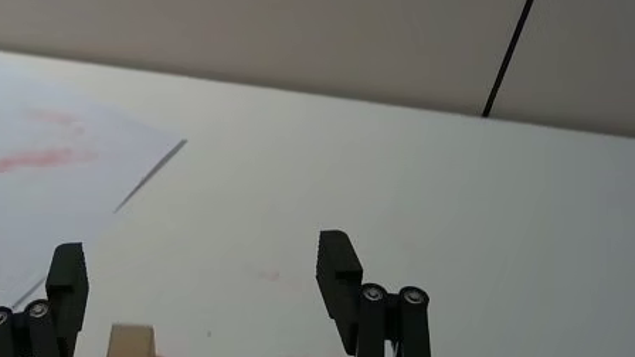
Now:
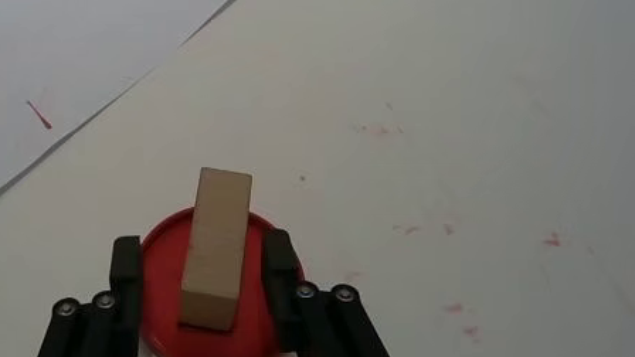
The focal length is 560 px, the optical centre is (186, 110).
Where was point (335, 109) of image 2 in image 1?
[236, 260]
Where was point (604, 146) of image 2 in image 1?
[461, 266]
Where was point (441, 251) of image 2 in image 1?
out of view
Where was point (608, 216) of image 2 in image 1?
[465, 326]
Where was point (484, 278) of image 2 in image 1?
out of view
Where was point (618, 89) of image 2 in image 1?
[471, 215]
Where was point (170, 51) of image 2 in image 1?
[99, 224]
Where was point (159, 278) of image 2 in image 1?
out of view
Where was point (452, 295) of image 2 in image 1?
out of view
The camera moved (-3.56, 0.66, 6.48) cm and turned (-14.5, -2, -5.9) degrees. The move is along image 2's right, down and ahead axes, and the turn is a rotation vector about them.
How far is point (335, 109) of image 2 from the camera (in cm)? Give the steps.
In image 1: (236, 260)
Lens distortion: small
Corrected for the turn = (236, 260) rotated by (14.5, 2, 5.9) degrees = (246, 120)
Shift in x = 246 − 335 = -89 px
Pixels from centre = 246 − 186 = 60 px
Depth = (focal length × move right − pixels from centre × move ahead) ÷ shift = (560 × (-3.56) − 60 × 6.48) ÷ (-89) = (-1993.6 − 388.8) ÷ (-89) = -2382.4 ÷ (-89) = 26.8 cm
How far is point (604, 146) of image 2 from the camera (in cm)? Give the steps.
In image 1: (461, 266)
Lens distortion: small
Corrected for the turn = (461, 266) rotated by (14.5, 2, 5.9) degrees = (463, 149)
Shift in x = 463 − 604 = -141 px
Pixels from centre = 463 − 186 = 277 px
Depth = (focal length × move right − pixels from centre × move ahead) ÷ shift = (560 × (-3.56) − 277 × 6.48) ÷ (-141) = (-1993.6 − 1794.96) ÷ (-141) = -3788.56 ÷ (-141) = 26.9 cm
